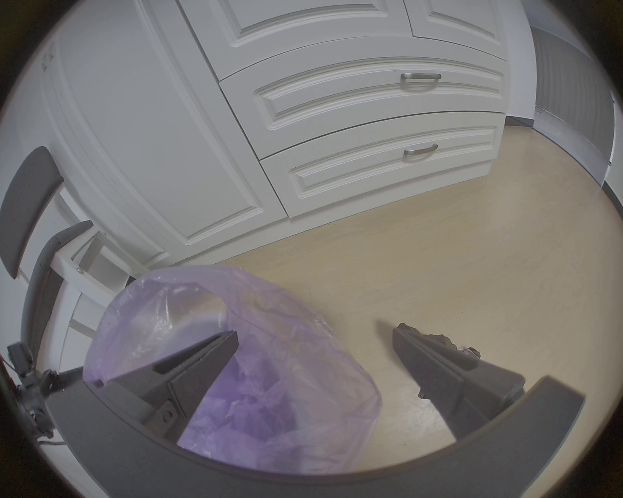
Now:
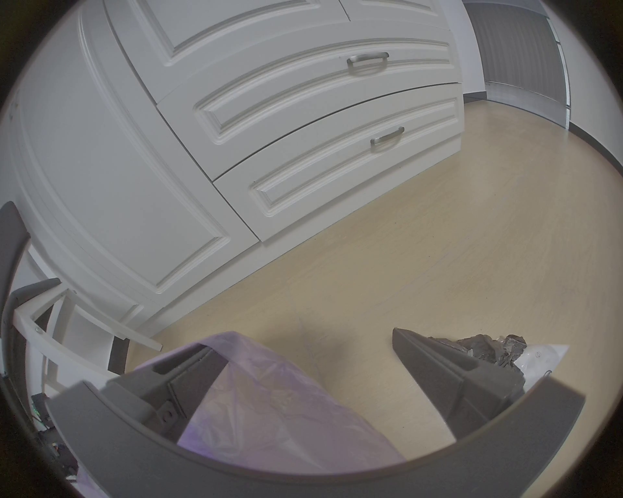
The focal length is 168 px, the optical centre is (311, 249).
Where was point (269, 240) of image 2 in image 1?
[295, 217]
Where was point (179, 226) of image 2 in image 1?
[221, 192]
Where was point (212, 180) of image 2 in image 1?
[259, 159]
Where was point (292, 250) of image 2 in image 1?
[313, 229]
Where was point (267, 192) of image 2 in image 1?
[304, 178]
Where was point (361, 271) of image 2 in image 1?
[368, 262]
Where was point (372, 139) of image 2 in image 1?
[406, 150]
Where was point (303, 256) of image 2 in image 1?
[322, 237]
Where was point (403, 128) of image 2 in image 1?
[437, 146]
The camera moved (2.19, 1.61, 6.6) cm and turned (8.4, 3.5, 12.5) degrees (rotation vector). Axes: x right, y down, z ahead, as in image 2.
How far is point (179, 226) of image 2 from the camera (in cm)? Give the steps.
Same point in image 1: (221, 192)
Lens distortion: too large to triangulate
Depth ≈ 30.5 cm
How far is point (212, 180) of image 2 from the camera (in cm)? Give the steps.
Same point in image 1: (259, 159)
Lens distortion: too large to triangulate
Depth ≈ 28.1 cm
